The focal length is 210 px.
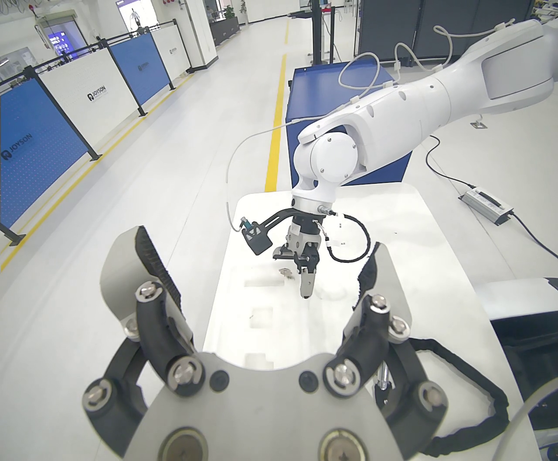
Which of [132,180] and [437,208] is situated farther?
[132,180]

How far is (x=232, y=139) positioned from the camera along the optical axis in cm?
243.8

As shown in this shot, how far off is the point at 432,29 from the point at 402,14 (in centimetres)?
52.0

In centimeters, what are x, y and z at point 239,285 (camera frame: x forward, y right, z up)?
(50.4, -6.5, -12.3)

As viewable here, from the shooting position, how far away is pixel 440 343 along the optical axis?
15.01 inches

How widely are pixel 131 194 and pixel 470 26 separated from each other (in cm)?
512.9

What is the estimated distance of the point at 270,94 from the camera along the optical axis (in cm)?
318.3

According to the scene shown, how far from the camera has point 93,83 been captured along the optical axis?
2.74 metres

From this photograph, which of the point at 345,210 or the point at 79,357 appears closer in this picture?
the point at 345,210

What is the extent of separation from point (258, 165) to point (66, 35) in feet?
17.90

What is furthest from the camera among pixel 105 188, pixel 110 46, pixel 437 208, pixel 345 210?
pixel 110 46

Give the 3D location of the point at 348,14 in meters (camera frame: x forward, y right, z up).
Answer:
(3.616, 1.546, 4.138)

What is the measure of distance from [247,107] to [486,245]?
3.11 meters

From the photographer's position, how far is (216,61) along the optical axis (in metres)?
5.61

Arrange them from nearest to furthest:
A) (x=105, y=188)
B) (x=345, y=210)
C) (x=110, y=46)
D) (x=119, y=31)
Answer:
1. (x=345, y=210)
2. (x=105, y=188)
3. (x=110, y=46)
4. (x=119, y=31)

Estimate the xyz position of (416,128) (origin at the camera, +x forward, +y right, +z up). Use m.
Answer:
(0.296, 0.222, 0.157)

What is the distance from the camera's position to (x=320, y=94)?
760 millimetres

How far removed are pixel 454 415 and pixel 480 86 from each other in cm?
51.4

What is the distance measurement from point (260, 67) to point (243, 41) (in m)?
2.94

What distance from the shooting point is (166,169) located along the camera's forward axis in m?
2.26

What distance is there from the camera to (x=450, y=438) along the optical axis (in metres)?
0.28

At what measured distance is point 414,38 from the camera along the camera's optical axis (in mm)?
2870

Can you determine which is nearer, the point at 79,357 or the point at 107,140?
the point at 79,357
